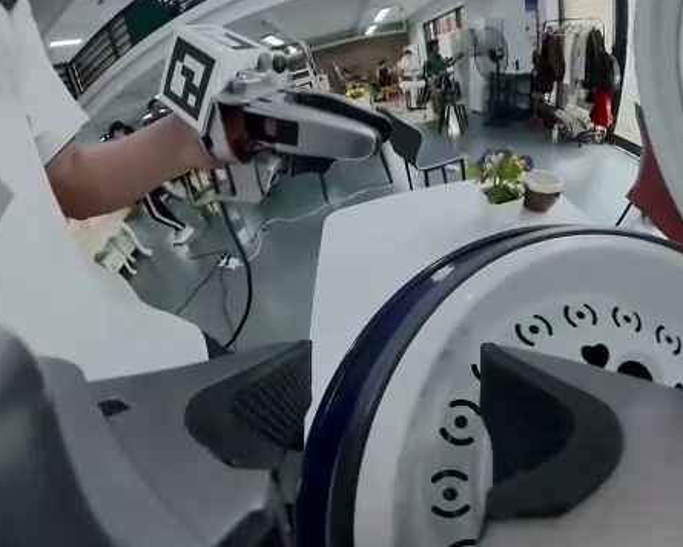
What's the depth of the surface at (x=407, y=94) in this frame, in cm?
404 centimetres from the camera.
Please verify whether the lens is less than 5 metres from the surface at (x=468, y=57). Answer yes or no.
yes
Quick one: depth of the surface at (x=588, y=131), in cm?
Maybe 137 centimetres.
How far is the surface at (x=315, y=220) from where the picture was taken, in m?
2.05 metres, roughly.
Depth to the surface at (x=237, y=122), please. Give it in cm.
16 centimetres.
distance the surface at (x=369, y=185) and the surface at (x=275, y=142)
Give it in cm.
Roughly 217 centimetres.
